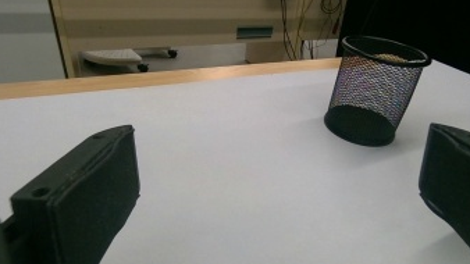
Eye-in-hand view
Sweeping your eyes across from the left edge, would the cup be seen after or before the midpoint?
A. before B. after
B. after

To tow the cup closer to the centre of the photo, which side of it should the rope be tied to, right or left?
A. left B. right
A. left

